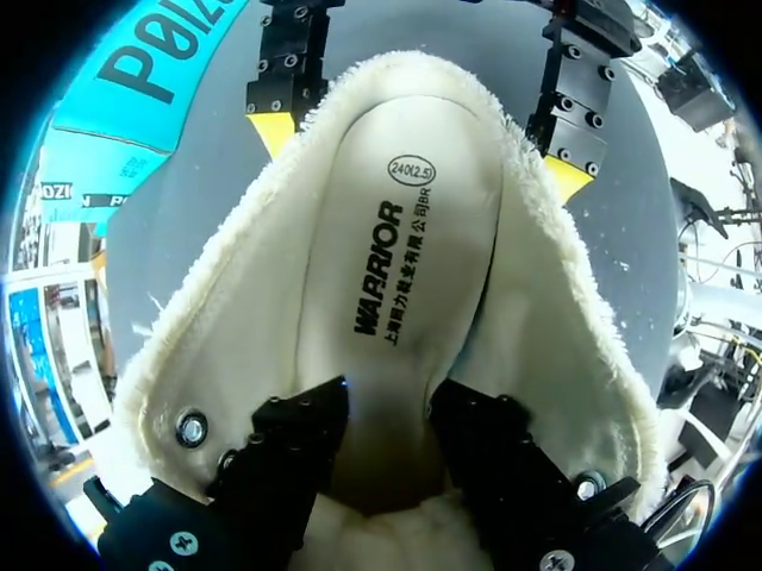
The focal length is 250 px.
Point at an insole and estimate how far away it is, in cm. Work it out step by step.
Location: (406, 228)
Edge pixels: (305, 285), (472, 320)
Size in pixels = sqrt((472 - 305)^2 + (320 - 285)^2) = 171 px
Real size ≈ 6.7 cm
Depth = focal length * real size / size in pixels = 250 * 6.7 / 171 = 9.8 cm
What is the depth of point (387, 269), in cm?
9.3
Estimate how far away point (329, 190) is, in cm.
9.0
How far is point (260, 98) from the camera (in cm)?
6.1
